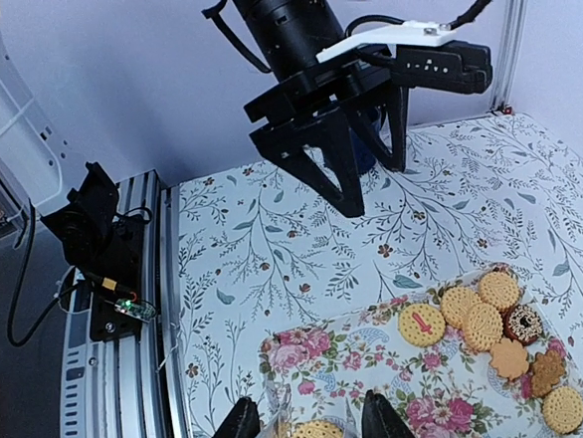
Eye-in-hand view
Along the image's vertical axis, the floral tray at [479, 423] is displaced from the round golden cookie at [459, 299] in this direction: down.
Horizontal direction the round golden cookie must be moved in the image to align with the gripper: left.
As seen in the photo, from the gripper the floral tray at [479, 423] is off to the right.
